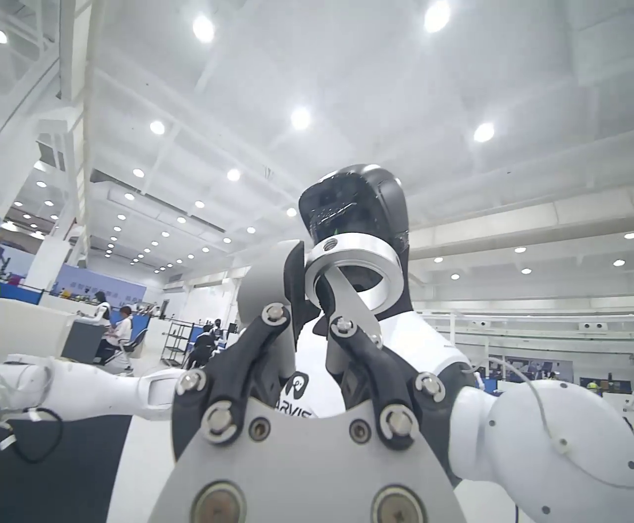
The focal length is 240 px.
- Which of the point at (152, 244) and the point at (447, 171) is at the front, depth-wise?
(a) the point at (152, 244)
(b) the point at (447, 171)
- (b) the point at (447, 171)
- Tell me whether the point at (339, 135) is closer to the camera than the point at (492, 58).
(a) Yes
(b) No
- (b) No
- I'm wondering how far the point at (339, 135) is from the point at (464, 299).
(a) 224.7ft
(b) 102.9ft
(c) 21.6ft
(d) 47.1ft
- (c) 21.6ft
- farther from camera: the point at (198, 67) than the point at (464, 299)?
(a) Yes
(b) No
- (b) No
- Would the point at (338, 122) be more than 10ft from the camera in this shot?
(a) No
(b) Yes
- (b) Yes
